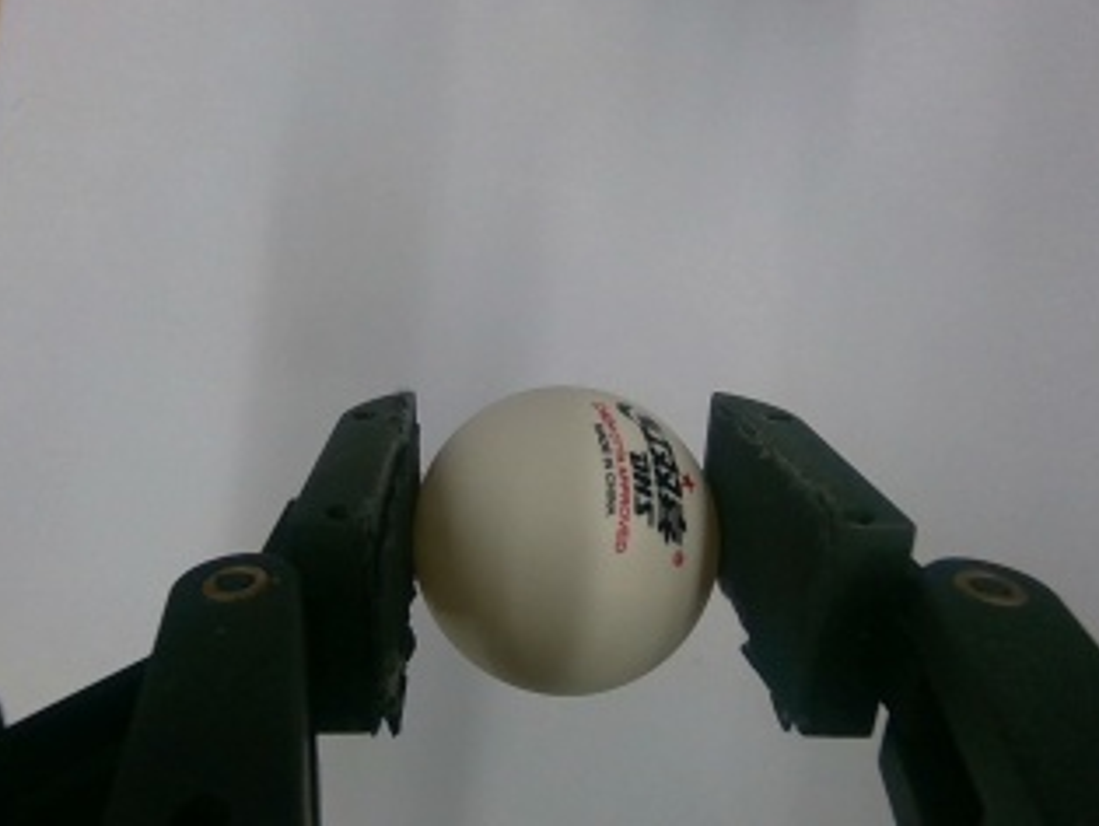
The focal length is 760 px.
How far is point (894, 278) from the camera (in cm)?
26.0
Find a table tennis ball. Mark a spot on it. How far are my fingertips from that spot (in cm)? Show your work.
Where the fingertips would meet: at (561, 456), depth ≈ 11.4 cm
Table tennis ball: at (565, 540), depth ≈ 7.4 cm
Ahead = object depth - fingertip depth = 7.4 - 11.4 = -4.0 cm
Right of the fingertips ≈ -0.3 cm
Down from the fingertips ≈ 0.6 cm
Straight-line distance = √(ahead² + right² + down²) = √((-4.0)² + (-0.3)² + 0.6²) = 4.1 cm
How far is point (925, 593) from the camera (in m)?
0.065
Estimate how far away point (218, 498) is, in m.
0.311
